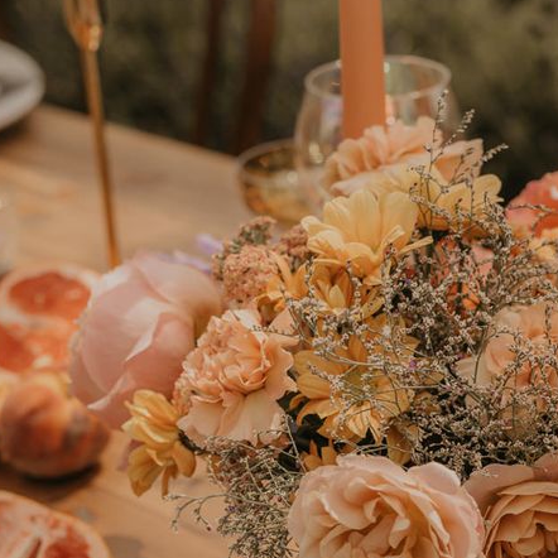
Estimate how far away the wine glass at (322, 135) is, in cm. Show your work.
Edges: (294, 157), (447, 67)
Real size ≈ 15.8 cm
Size in pixels = √((447 - 294)² + (157 - 67)²) = 178 px
Focal length ≈ 1360 px
Distance = focal length × real size / size in pixels = 1360 × 15.8 / 178 = 120.7 cm
